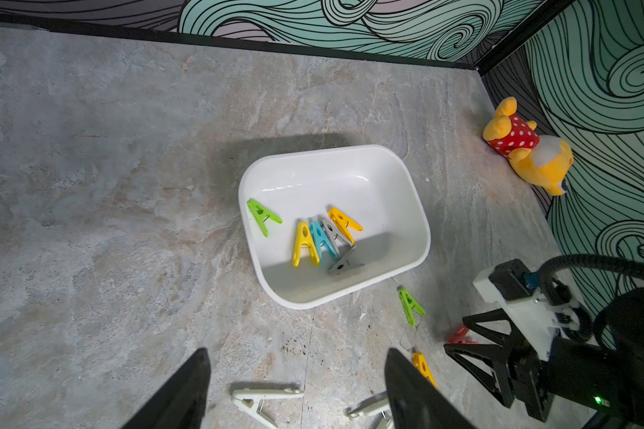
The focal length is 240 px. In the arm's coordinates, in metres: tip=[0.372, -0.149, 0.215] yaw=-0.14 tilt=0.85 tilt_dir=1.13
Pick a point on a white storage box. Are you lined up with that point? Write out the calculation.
White storage box: at (331, 177)
Where the gripper would land if lowered straight down: (242, 324)
Offset right in the image ≈ 0.119 m
Offset up in the image ≈ 0.193 m
Image right, in the arm's axes = (cos(yaw), sin(yaw)) = (cos(-0.14), sin(-0.14)) = (0.990, -0.140)
Image up, in the arm's axes = (-sin(yaw), cos(yaw)) = (0.140, 0.990)
Move = offset right * image right + offset up * image up = 0.119 * (0.990, -0.140) + 0.193 * (0.140, 0.990) = (0.145, 0.174) m
Goal = tip + move = (0.372, -0.149) + (0.145, 0.174) = (0.517, 0.025) m
Length of the move = sqrt(0.145^2 + 0.174^2) = 0.226 m
Lined up (within 0.02 m)? 0.226 >= 0.02, so no
